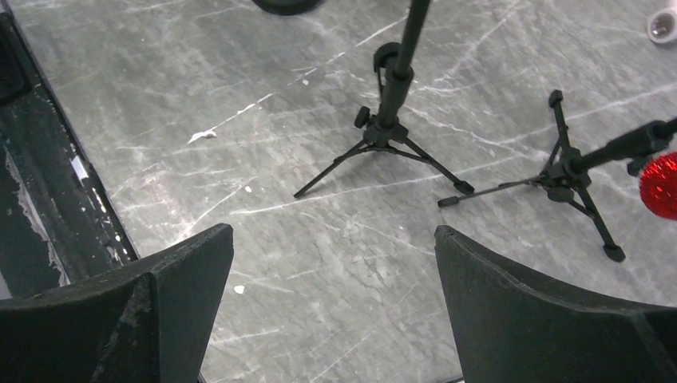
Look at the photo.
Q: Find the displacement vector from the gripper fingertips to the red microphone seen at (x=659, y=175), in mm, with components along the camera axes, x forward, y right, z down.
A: (38, 177, -26)
